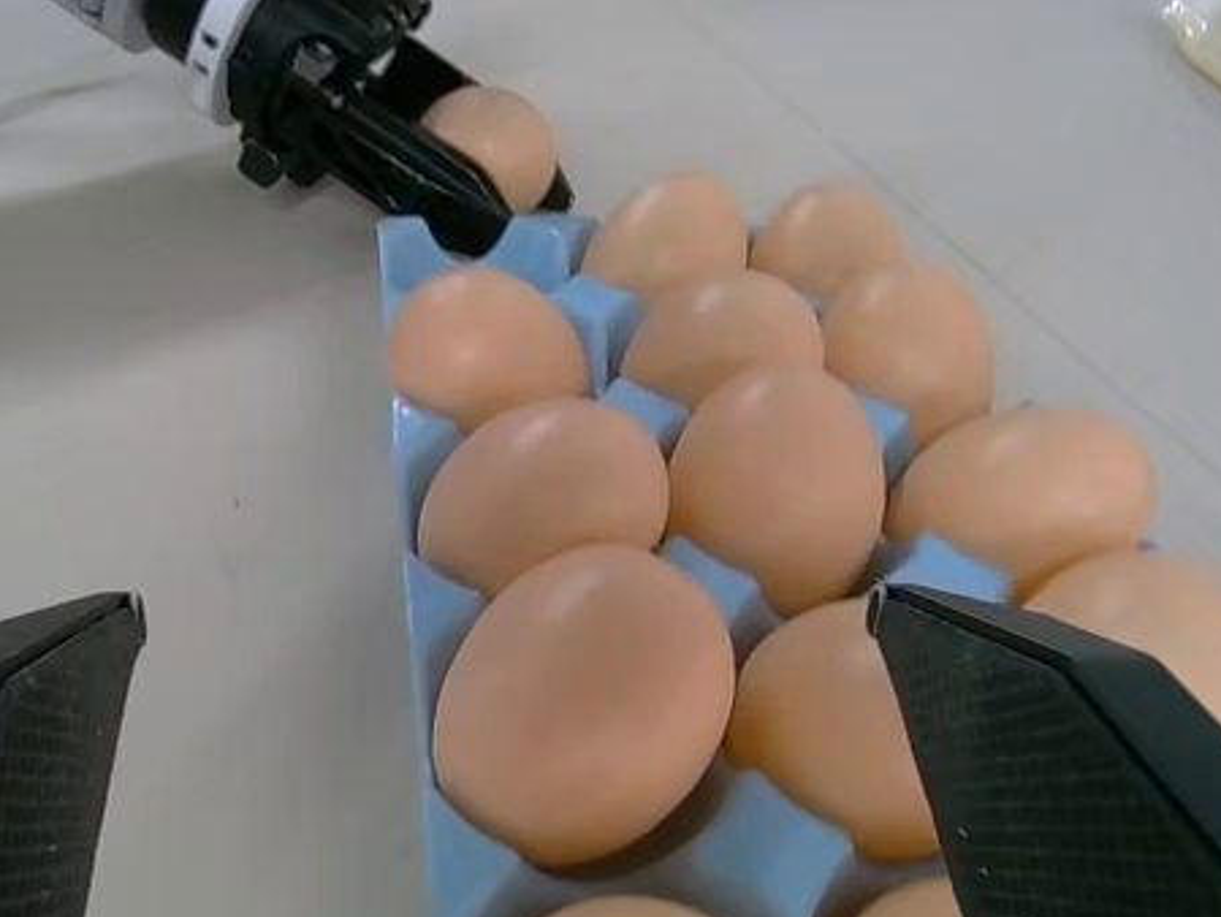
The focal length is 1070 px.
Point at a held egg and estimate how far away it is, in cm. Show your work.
Position in the image: (489, 137)
Edge pixels: (457, 93), (549, 181)
Size in pixels = √((549 - 457)² + (181 - 93)²) = 127 px
Physical size ≈ 3.8 cm
Depth = focal length · physical size / size in pixels = 1070 · 3.8 / 127 = 32.0 cm
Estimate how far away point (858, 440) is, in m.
0.196
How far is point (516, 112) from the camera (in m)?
0.319
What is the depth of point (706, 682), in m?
0.156
